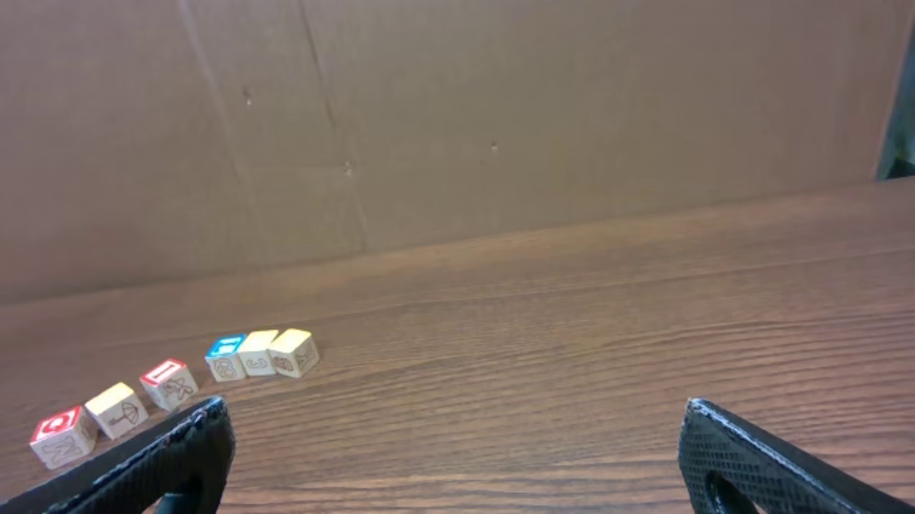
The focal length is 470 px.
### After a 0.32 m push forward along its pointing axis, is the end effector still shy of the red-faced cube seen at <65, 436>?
Nope

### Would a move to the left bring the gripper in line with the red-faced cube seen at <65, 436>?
Yep

